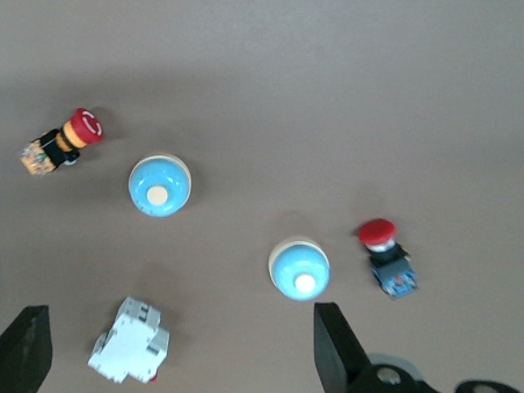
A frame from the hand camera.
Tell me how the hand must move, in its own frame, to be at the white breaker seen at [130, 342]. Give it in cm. Move the gripper 7.2 cm to the left, 18.1 cm down and 29.2 cm forward.
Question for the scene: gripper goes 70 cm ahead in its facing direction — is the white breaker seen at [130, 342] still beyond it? No
